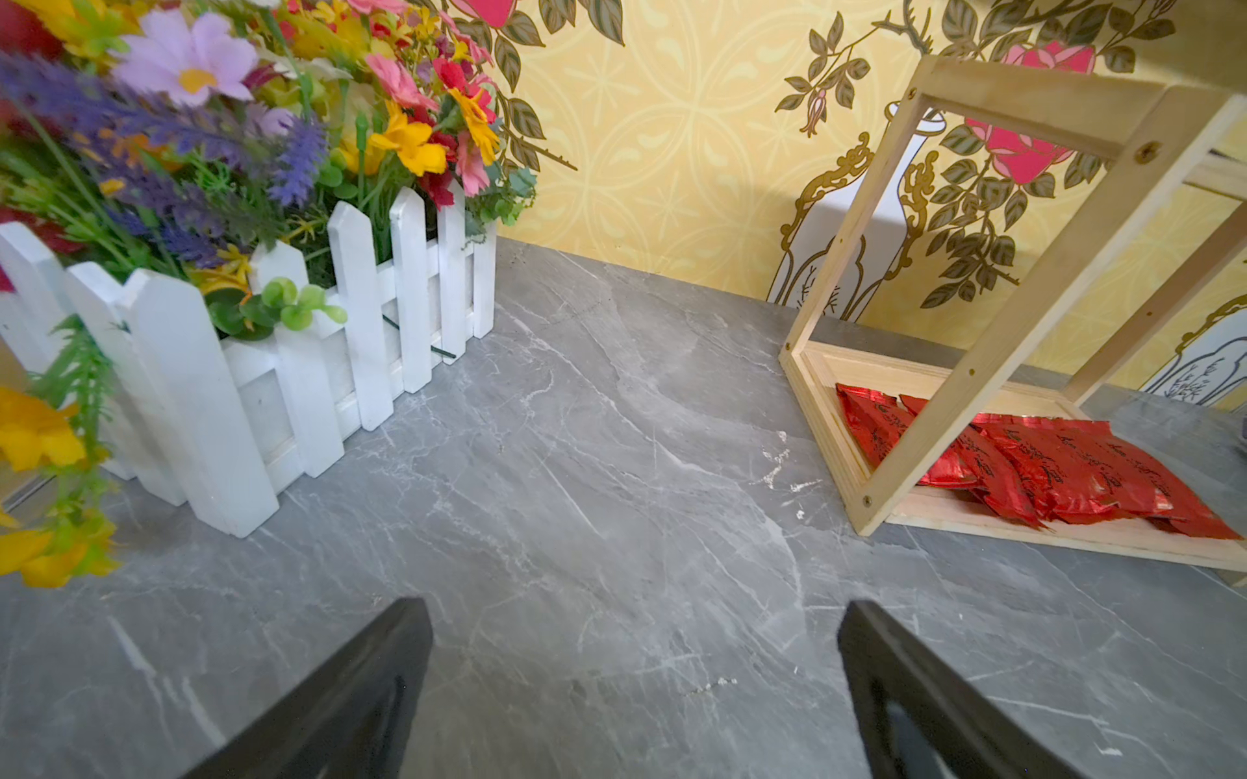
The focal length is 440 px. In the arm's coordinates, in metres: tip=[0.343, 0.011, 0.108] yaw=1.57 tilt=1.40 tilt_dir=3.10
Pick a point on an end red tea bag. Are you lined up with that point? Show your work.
End red tea bag: pixel (877, 420)
Going straight down, the gripper lands at: (563, 775)
Gap right in the image ≈ 0.186 m
Gap up in the image ≈ 0.170 m
Image right, in the arm's axes = (cos(yaw), sin(yaw)) = (cos(1.57), sin(1.57)) = (0.001, 1.000)
Image up, in the arm's axes = (-sin(yaw), cos(yaw)) = (-1.000, 0.001)
Move = gap right × image right + gap up × image up = 0.186 × (0.001, 1.000) + 0.170 × (-1.000, 0.001) = (-0.170, 0.186) m
New position = tip + move = (0.343, 0.011) + (-0.170, 0.186) = (0.173, 0.197) m
Distance to move = √((-0.170)² + 0.186²) = 0.252 m
Lined up (within 0.02 m)? 0.252 ≥ 0.02, so no
